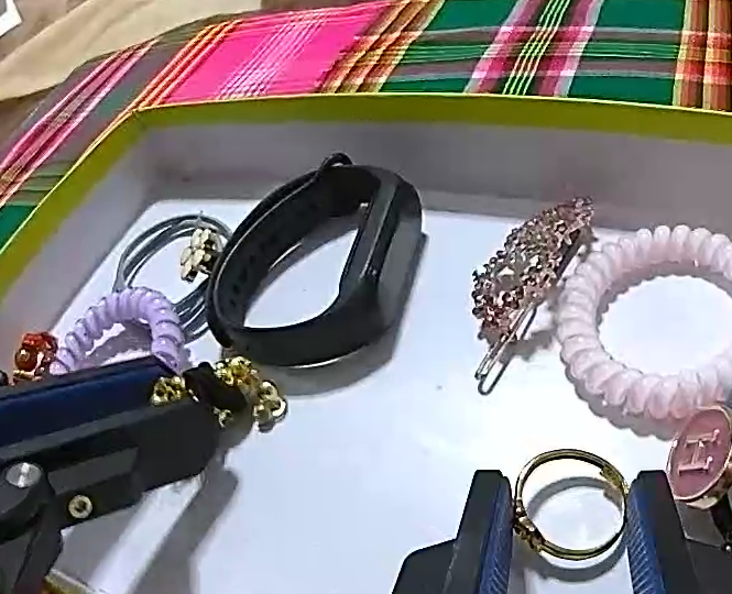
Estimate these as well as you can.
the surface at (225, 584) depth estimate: 141 millimetres
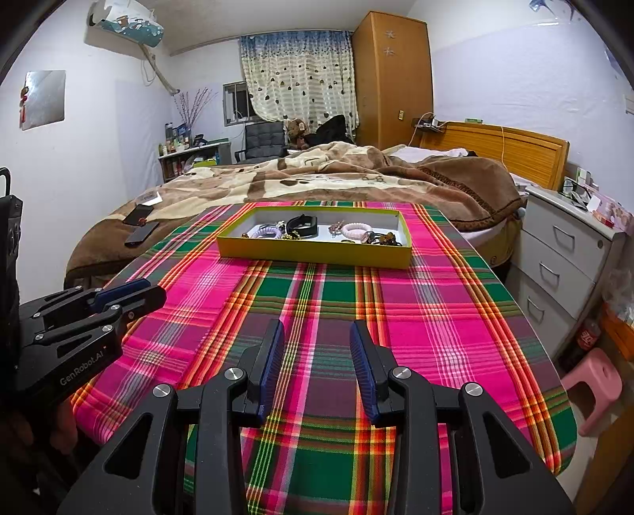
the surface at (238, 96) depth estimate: 2257 millimetres
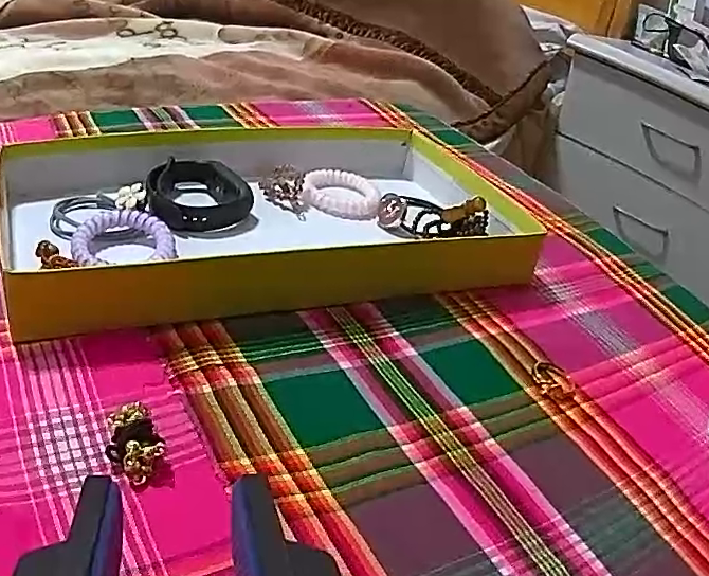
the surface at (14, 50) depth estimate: 789 millimetres
